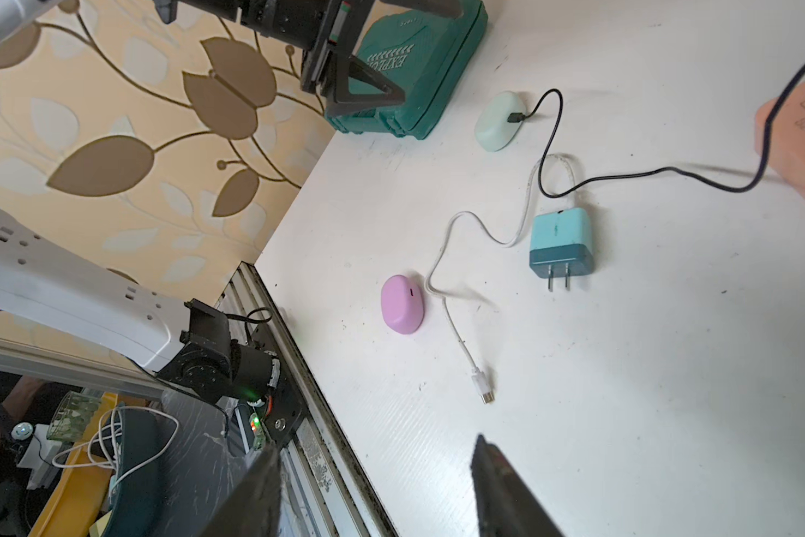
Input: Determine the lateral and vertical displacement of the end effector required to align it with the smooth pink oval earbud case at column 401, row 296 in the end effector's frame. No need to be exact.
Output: right: 3 cm, then down: 11 cm
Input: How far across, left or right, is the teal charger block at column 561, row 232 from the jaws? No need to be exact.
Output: right: 14 cm
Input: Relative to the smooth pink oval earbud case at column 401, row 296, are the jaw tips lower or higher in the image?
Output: lower
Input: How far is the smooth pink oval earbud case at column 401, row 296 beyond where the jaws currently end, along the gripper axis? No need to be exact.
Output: roughly 26 cm
